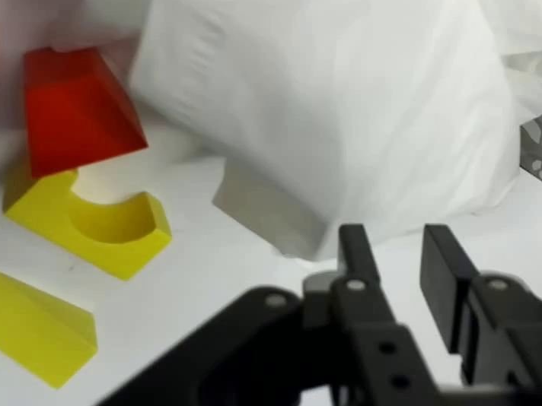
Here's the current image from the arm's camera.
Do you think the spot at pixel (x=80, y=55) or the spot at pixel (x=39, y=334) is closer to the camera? the spot at pixel (x=80, y=55)
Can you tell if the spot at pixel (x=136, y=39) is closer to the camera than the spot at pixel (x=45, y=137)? no
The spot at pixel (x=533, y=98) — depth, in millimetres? around 215 millimeters
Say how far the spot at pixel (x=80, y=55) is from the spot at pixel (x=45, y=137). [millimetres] around 33 millimeters
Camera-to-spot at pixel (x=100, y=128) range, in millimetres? around 191 millimeters
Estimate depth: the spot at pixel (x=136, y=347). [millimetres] around 306 millimeters
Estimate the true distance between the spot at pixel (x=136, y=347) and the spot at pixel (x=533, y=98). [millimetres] around 230 millimeters
